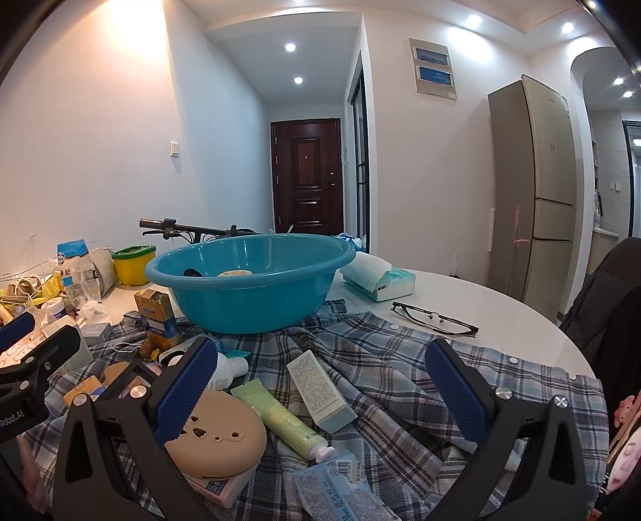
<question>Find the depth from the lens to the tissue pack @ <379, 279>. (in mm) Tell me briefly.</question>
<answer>About 403 mm from the camera.</answer>
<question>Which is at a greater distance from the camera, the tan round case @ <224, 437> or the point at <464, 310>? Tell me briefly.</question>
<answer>The point at <464, 310> is further away.</answer>
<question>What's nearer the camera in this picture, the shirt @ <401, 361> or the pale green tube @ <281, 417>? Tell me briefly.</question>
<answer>The pale green tube, it seems.</answer>
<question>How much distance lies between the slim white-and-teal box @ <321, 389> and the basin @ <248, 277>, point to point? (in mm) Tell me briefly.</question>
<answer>Around 129 mm, point to point.</answer>
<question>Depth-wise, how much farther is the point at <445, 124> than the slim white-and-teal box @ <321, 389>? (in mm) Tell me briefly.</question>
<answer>1151 mm, approximately.</answer>
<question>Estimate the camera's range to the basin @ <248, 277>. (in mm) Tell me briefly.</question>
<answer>It's 241 mm away.</answer>
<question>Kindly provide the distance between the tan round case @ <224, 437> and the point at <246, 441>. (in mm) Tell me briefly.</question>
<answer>Approximately 15 mm.</answer>
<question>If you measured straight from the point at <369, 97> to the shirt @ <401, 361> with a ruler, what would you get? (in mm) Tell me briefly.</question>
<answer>Roughly 1755 mm.</answer>
